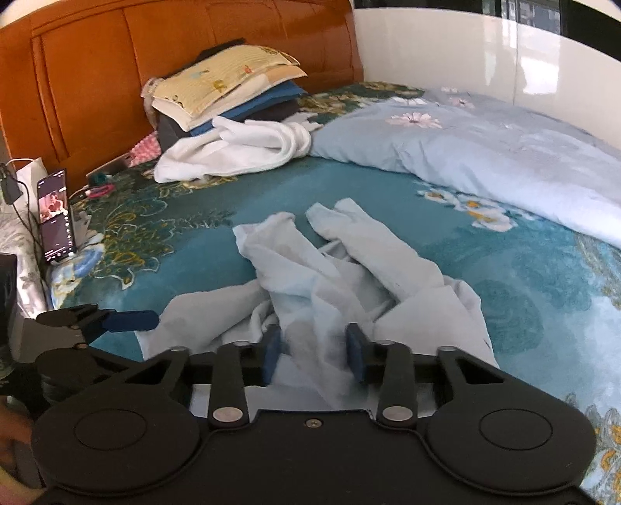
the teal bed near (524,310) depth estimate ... 237 mm
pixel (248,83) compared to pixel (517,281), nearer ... Pixel (517,281)
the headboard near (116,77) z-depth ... 538 mm
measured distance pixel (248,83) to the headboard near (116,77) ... 391 mm
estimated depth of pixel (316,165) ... 548 mm
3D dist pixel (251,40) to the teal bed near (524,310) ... 1168 mm
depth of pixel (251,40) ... 847 mm
